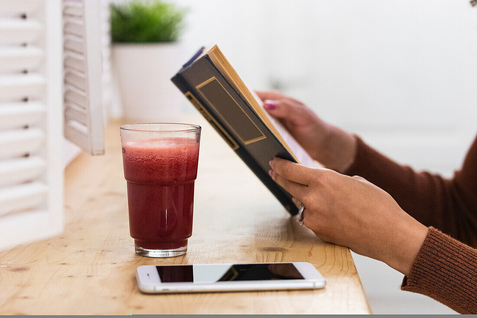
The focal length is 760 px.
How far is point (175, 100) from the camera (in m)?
1.479
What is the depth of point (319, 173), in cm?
66.2
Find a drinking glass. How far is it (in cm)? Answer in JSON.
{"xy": [161, 185], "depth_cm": 61.1}
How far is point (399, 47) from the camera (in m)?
1.781
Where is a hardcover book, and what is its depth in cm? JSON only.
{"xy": [240, 117], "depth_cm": 67.5}
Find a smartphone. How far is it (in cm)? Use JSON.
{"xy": [227, 277], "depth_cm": 57.3}
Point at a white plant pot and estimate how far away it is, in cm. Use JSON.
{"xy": [148, 80], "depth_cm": 143.7}
